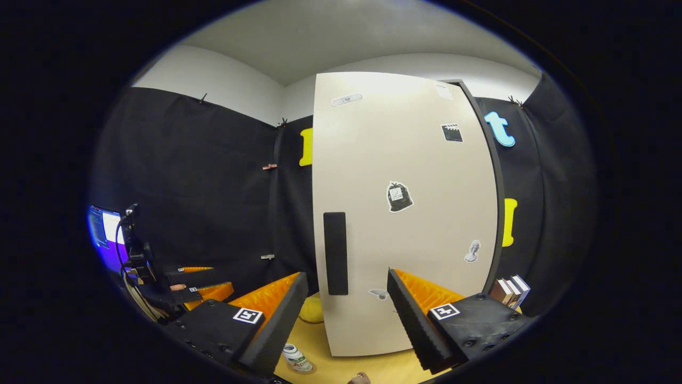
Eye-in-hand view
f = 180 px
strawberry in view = false
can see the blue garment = false
